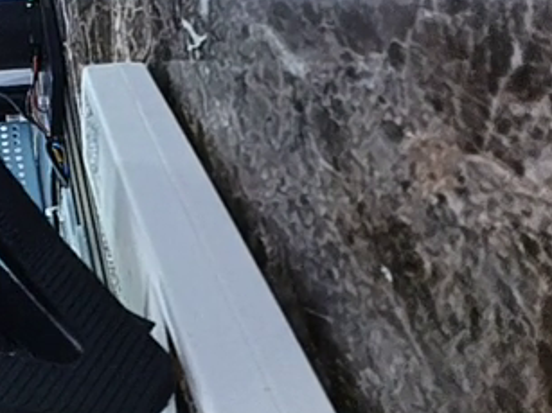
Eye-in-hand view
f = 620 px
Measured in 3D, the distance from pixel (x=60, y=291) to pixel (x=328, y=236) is 4 cm.
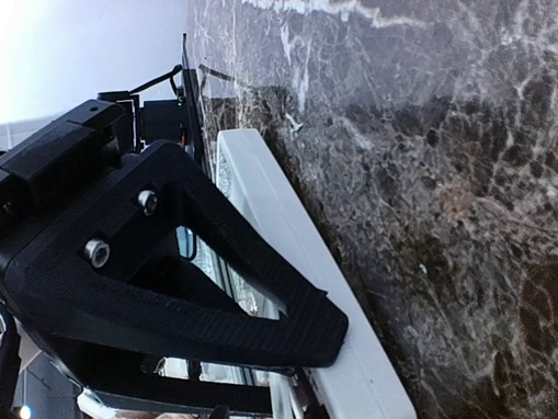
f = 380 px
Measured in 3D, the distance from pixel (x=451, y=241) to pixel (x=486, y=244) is 1 cm.
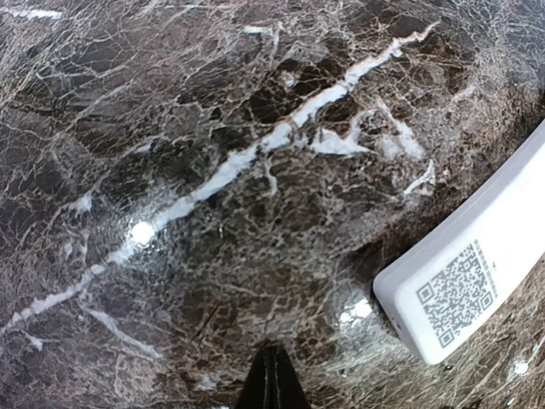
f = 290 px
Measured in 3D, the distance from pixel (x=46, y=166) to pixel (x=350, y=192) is 12 cm.
